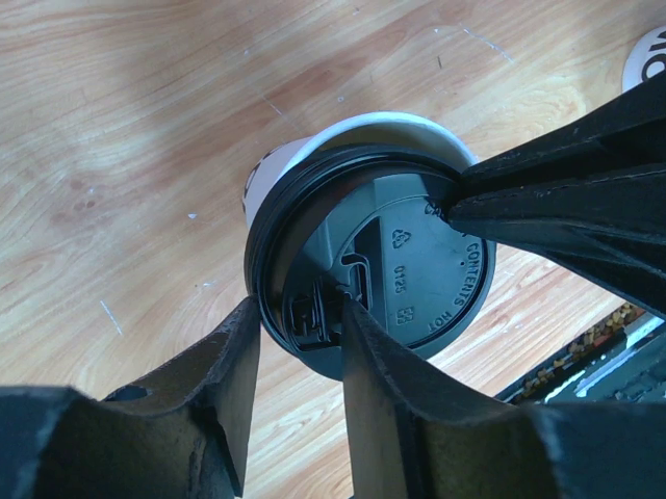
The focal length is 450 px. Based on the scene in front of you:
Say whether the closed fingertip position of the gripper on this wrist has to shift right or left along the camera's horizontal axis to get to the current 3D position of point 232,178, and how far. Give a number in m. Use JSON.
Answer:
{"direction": "left", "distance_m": 0.044}

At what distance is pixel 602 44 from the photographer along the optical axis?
0.994 ft

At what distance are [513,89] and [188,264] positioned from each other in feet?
0.739

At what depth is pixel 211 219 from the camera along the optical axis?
243 mm

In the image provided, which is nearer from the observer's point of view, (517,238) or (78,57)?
(517,238)

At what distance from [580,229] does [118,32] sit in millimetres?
211

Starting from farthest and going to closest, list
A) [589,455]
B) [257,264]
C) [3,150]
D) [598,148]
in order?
1. [3,150]
2. [257,264]
3. [598,148]
4. [589,455]

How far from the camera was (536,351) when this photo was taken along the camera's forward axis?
0.355m

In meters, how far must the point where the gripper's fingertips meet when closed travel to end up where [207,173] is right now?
0.120

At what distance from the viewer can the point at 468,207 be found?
0.136m

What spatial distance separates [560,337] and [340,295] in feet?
0.924

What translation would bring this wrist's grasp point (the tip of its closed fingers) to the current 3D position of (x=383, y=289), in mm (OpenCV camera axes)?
(28, -5, 3)

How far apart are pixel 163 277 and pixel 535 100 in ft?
0.835

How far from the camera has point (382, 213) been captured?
140 mm

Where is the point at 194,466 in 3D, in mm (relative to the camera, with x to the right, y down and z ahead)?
(-16, 25, 51)

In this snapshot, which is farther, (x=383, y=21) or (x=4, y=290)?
(x=383, y=21)

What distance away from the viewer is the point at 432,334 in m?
0.168

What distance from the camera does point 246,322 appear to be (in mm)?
115

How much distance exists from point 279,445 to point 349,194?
223 millimetres

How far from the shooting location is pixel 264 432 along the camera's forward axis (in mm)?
290

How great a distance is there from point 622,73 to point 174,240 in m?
0.313

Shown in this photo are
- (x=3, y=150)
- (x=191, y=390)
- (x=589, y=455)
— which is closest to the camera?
(x=589, y=455)

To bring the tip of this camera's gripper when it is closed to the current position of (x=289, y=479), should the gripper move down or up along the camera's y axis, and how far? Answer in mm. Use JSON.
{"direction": "down", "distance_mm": 140}

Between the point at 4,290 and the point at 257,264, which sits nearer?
the point at 257,264

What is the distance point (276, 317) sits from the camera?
142 mm

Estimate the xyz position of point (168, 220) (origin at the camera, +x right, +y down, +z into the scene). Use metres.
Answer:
(-0.088, -0.015, 0.235)

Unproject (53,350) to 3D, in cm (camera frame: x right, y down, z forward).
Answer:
(-15.1, 5.5, 23.1)
